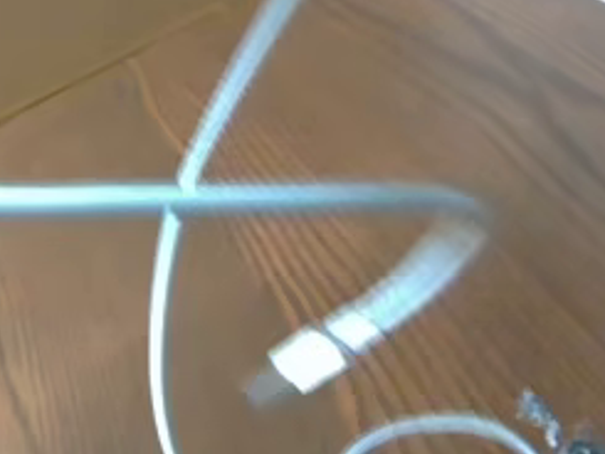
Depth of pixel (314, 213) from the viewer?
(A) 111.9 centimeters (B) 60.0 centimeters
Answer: B
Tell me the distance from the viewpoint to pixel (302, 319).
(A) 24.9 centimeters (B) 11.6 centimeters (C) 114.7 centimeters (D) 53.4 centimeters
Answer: D
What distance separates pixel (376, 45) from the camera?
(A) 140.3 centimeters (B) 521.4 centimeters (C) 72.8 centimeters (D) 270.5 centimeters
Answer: C
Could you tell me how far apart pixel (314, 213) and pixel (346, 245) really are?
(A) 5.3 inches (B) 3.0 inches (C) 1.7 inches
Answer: C
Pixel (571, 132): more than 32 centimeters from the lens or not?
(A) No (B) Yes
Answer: B
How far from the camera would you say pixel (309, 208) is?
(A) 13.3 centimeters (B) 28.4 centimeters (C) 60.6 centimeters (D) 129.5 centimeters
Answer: C
